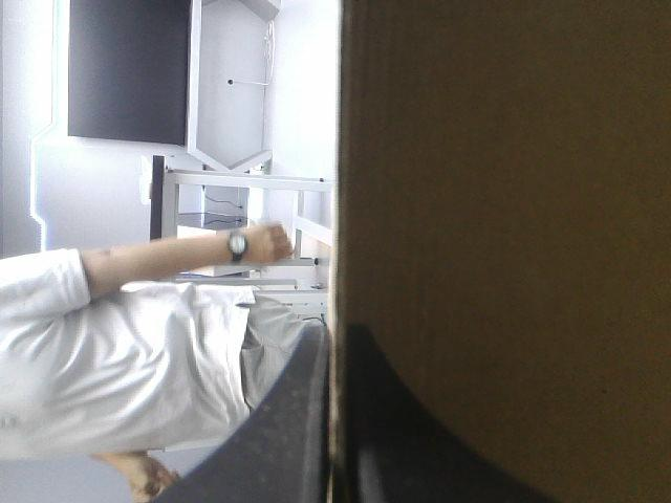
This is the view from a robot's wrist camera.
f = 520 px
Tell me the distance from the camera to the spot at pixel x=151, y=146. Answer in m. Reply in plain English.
Maybe 4.7 m.
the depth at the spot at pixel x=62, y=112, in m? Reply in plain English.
Estimated at 4.6 m.
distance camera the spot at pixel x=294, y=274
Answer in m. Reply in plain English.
I'd estimate 3.2 m.
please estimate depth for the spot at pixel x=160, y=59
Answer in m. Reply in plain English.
Around 4.7 m.
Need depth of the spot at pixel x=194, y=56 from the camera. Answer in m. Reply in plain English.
I'd say 4.7 m.
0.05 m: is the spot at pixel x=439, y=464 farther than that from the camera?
Yes.
